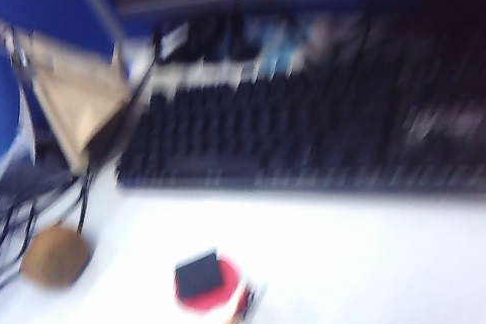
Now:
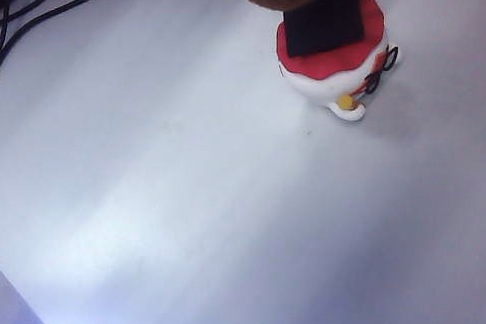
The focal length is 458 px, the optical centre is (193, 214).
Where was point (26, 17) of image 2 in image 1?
[2, 277]
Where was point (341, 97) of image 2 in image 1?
[224, 323]
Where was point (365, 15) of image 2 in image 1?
[223, 272]
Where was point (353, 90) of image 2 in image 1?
[229, 318]
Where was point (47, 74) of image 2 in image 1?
[19, 321]
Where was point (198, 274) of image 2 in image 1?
out of view
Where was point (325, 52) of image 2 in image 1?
[203, 295]
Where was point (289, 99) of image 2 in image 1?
[197, 322]
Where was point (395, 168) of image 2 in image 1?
out of view
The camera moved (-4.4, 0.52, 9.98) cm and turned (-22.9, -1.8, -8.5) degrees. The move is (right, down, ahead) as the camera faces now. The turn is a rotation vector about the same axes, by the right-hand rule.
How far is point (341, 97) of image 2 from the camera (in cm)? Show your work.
Same point in image 1: (224, 323)
Lens distortion: small
With the camera's turn undone = (224, 323) rotated by (22.9, 1.8, 8.5) degrees = (235, 142)
Disparity in x = 235 − 341 = -106 px
Pixels from centre = 235 − 193 = 42 px
Depth = (focal length × move right − pixels from centre × move ahead) / disparity = (458 × (-4.4) − 42 × 9.98) / (-106) = (-2015.2 − 419.16) / (-106) = -2434.36 / (-106) = 23.0 cm
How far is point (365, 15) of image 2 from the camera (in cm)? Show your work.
Same point in image 1: (223, 272)
Lens distortion: small
With the camera's turn undone = (223, 272) rotated by (22.9, 1.8, 8.5) degrees = (244, 91)
Disparity in x = 244 − 365 = -121 px
Pixels from centre = 244 − 193 = 51 px
Depth = (focal length × move right − pixels from centre × move ahead) / disparity = (458 × (-4.4) − 51 × 9.98) / (-121) = (-2015.2 − 508.98) / (-121) = -2524.18 / (-121) = 20.9 cm
